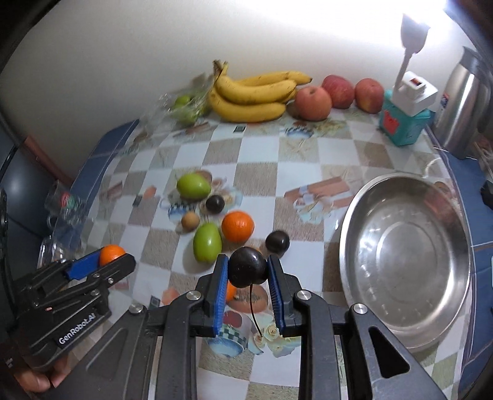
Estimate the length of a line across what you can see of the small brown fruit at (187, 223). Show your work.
Physical size ≈ 2.9 cm
Opposite edges: (182, 229), (197, 214)
Size in pixels = √((197 - 182)² + (229 - 214)²) = 21 px
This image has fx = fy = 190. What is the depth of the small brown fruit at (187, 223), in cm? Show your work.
Distance = focal length · physical size / size in pixels = 190 · 2.9 / 21 = 26.2 cm
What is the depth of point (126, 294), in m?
0.238
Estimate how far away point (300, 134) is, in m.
0.303
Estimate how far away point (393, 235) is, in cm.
19.3
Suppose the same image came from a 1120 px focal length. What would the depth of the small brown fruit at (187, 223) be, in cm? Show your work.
Distance = focal length · physical size / size in pixels = 1120 · 2.9 / 21 = 154.7 cm
